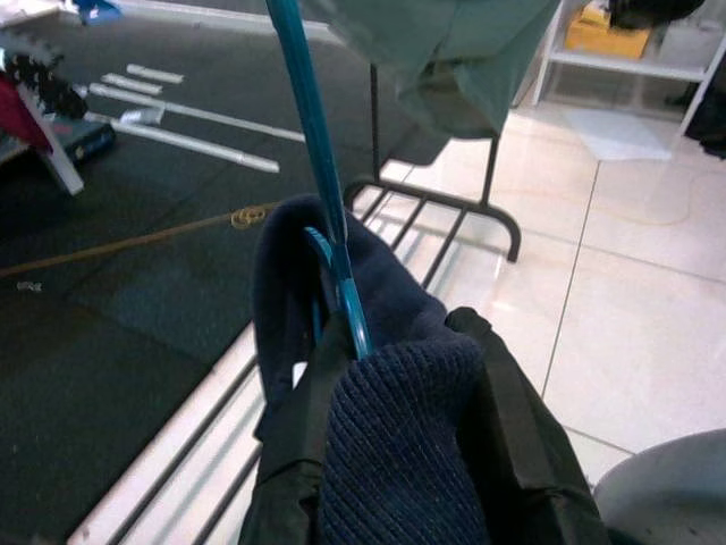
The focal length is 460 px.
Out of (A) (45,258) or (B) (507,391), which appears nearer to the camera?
(B) (507,391)

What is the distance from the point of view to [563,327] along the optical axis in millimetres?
1002

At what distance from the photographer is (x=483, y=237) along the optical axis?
120.9 cm

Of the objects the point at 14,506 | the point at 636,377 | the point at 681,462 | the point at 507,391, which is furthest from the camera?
the point at 636,377

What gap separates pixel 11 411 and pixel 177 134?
3.211 feet

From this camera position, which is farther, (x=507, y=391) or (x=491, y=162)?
(x=491, y=162)

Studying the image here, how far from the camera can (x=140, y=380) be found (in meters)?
0.85

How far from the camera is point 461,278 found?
110.1cm

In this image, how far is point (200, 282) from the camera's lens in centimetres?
102.2

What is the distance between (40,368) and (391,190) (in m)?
0.84

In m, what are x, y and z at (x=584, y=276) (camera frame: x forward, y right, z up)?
(1.117, 0.533, -0.006)

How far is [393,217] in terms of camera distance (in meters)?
1.24

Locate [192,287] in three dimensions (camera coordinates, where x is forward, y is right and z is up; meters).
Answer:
(1.011, -0.387, -0.030)

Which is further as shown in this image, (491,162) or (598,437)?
(491,162)

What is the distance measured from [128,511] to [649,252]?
4.126 ft

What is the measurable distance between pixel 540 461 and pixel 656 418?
0.96m

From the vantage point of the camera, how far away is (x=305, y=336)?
0.15m

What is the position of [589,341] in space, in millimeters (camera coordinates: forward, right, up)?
(976, 476, -143)

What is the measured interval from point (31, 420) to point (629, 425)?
41.84 inches

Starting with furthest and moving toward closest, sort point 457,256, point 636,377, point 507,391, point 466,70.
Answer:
point 457,256
point 636,377
point 466,70
point 507,391

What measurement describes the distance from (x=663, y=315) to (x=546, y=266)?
0.889ft

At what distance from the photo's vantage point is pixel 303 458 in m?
0.06

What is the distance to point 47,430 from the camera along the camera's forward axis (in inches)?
30.70
